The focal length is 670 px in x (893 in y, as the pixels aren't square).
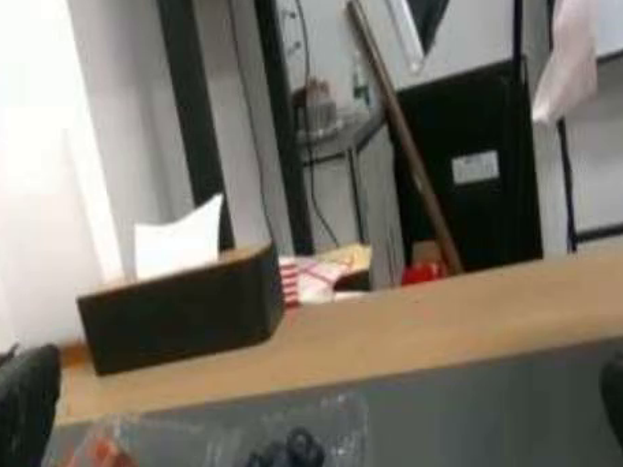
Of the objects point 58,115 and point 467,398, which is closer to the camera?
point 467,398

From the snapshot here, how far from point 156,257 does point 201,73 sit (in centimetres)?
24.4

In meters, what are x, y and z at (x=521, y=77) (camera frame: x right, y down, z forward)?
(0.787, -0.434, 2.617)

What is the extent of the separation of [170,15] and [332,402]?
56.0 cm

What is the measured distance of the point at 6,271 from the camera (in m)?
0.872

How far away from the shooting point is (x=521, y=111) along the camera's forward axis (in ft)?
8.871

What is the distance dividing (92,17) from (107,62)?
0.047 meters

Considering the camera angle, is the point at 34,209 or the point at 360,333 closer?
the point at 360,333

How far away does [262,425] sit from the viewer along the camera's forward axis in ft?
1.715

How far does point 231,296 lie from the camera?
74.5 centimetres

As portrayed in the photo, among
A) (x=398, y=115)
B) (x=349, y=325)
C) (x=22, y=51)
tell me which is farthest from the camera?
(x=398, y=115)

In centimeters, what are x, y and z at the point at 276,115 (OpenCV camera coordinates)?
(-7.6, -18.3, 143.0)

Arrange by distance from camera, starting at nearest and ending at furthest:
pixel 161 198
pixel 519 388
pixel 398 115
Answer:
1. pixel 519 388
2. pixel 161 198
3. pixel 398 115

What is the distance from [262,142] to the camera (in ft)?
4.328

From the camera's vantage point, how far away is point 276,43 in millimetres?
1416

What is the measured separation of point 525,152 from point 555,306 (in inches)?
89.35

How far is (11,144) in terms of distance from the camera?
2.903 feet

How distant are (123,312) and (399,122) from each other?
2.085m

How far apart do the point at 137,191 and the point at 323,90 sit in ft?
4.089

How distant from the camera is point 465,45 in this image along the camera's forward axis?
2.703m

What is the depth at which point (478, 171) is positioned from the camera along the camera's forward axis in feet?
9.270

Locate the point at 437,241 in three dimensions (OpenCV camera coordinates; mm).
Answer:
(546, 33, 2940)
